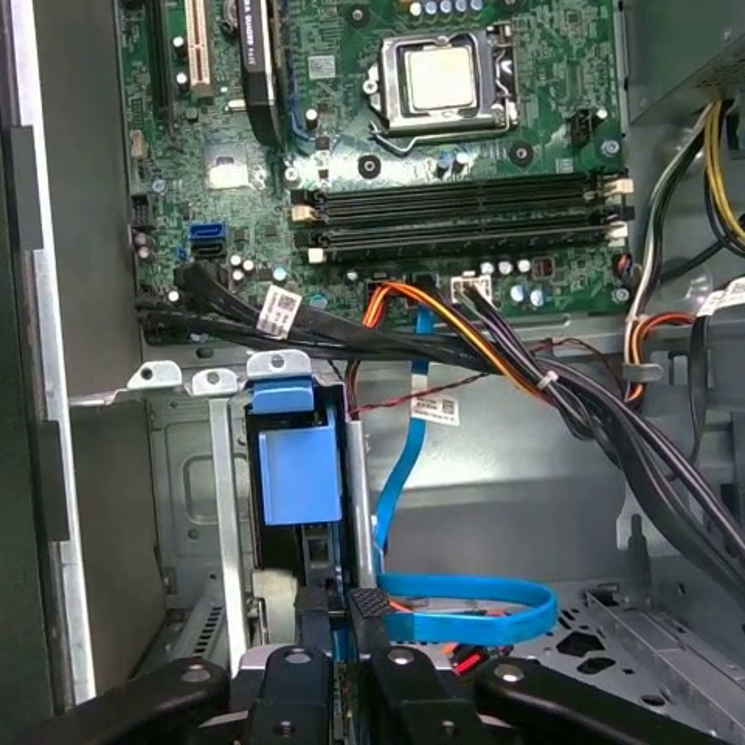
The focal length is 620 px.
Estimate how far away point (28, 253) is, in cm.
15.8
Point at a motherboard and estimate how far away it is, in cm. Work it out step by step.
Pixel: (325, 148)
Edges: (129, 159), (623, 159)
Size in pixels = 623 − 129 = 494 px
Actual size ≈ 24.5 cm
Distance from the camera = focal length × actual size ÷ size in pixels = 620 × 24.5 ÷ 494 = 30.7 cm
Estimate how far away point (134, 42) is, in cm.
30.6
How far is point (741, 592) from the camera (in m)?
0.195
